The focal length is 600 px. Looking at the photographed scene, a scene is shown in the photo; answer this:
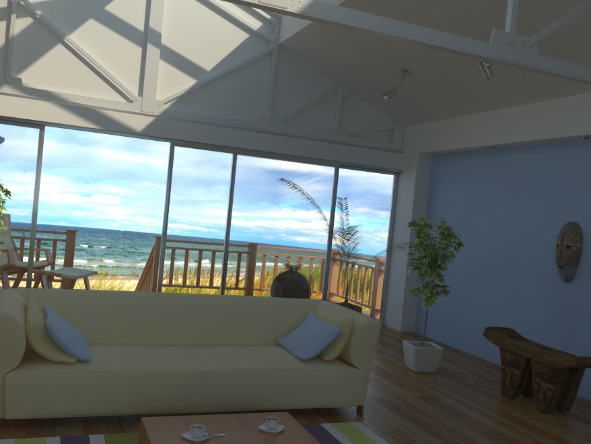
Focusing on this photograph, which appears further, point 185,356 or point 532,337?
point 532,337

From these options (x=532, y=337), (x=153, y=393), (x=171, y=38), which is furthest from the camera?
(x=171, y=38)

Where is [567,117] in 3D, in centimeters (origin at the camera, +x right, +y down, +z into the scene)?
(236, -90, 519)

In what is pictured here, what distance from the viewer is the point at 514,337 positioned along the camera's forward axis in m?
5.07

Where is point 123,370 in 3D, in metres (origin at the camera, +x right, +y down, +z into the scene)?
(-0.98, 0.85, 3.40)

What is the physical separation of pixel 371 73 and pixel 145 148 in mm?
7473

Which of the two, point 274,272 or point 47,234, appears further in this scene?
point 47,234

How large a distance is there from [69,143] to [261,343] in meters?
9.40

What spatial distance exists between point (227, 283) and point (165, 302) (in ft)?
8.73

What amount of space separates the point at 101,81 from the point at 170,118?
798 mm

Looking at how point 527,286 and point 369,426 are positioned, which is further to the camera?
point 527,286

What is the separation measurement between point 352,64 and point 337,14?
377cm

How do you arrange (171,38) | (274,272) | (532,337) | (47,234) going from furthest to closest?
(47,234) > (274,272) > (171,38) > (532,337)

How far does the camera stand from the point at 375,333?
4039mm

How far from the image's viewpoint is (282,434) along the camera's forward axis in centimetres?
296

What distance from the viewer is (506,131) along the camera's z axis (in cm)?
589

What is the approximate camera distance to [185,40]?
6.57 meters

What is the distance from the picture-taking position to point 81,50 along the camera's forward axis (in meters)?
6.12

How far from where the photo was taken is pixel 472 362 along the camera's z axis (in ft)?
19.6

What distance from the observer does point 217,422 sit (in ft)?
9.99

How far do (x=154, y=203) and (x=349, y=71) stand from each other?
7.28m

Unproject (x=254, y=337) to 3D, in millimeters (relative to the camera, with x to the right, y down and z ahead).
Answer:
(-297, 838, 4340)

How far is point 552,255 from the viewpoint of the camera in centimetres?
547
